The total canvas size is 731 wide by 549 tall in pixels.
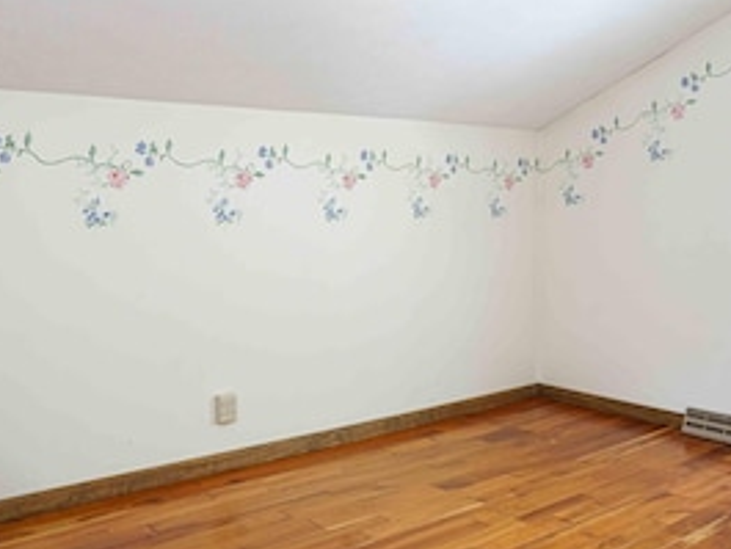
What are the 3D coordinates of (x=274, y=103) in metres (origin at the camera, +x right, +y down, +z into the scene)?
(-0.38, -0.72, 3.37)

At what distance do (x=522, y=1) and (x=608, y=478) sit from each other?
6.27 ft

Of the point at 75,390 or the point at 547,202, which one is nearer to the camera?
the point at 75,390

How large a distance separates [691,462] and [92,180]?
2.68 m

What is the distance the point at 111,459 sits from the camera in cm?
308

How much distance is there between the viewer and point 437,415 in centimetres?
415

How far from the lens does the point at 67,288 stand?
295 cm

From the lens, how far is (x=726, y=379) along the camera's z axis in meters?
3.80

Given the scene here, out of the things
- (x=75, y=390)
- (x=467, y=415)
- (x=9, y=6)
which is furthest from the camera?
(x=467, y=415)

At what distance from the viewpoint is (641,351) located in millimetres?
4131

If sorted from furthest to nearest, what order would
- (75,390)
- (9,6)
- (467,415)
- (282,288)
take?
(467,415) > (282,288) > (75,390) > (9,6)

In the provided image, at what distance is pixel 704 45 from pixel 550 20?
96 cm

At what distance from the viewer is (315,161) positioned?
3598 mm

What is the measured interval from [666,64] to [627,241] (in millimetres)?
893

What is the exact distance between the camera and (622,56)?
3853 millimetres

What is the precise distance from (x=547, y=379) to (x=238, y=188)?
222 centimetres

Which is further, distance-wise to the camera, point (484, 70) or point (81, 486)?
point (484, 70)

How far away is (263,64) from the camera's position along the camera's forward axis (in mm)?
3045

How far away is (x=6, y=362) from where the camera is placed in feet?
9.30

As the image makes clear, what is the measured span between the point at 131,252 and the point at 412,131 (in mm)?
1538

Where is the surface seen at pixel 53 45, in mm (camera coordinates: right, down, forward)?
(-997, -736, 2599)

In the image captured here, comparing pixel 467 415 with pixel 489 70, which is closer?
pixel 489 70

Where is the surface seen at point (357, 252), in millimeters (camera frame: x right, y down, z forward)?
(-37, -107, 3785)
